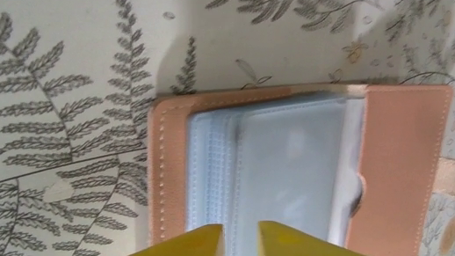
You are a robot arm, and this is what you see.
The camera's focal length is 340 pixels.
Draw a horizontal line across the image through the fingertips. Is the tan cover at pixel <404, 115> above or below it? above
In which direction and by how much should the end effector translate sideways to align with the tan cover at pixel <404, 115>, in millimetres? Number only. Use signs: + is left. -77
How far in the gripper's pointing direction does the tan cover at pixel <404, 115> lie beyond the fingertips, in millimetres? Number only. 74
